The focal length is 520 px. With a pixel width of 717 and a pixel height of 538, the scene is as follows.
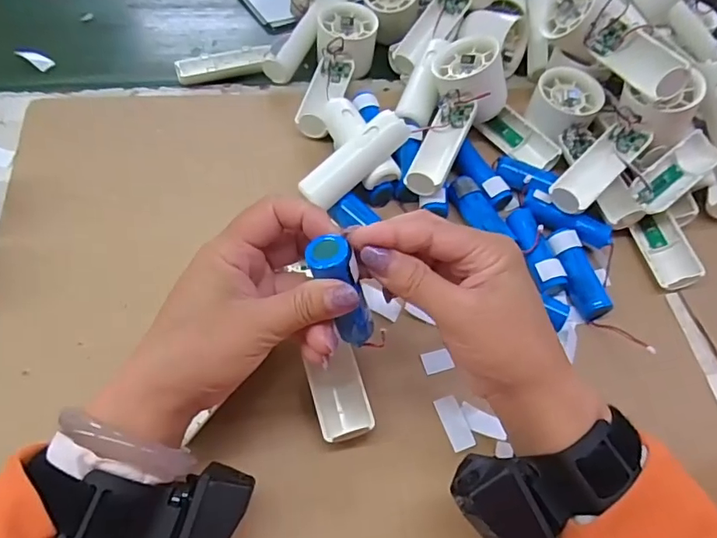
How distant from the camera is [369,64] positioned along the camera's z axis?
518mm

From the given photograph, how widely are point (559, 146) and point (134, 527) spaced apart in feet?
1.371

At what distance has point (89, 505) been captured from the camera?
228mm

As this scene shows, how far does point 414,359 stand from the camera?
1.198 feet

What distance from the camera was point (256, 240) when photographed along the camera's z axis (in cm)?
26.2

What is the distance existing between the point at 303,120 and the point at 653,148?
0.967 feet

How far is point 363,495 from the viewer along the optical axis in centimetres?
33.8

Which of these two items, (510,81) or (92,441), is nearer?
(92,441)

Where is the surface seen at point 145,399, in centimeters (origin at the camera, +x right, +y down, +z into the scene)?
(-10.0, 6.1, 24.2)

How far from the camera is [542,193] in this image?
42.4cm

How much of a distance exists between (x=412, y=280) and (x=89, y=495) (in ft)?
0.577

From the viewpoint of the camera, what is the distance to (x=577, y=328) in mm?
386

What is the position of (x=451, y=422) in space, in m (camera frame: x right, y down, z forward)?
(0.062, 0.102, 0.344)

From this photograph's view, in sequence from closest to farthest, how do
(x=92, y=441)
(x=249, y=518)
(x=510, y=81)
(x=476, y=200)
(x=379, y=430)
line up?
(x=92, y=441)
(x=249, y=518)
(x=379, y=430)
(x=476, y=200)
(x=510, y=81)

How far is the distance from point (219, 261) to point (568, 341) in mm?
257

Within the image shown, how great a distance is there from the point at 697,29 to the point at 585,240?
0.711ft

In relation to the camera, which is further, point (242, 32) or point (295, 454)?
point (242, 32)

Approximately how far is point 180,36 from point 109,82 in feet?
0.328

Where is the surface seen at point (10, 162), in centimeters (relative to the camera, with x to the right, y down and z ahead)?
(-28.9, -8.8, 43.0)

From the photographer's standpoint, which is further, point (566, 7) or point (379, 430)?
point (566, 7)

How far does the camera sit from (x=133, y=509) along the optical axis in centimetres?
23.8

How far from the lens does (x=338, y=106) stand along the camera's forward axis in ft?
1.462

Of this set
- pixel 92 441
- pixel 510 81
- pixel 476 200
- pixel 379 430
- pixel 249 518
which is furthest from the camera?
pixel 510 81
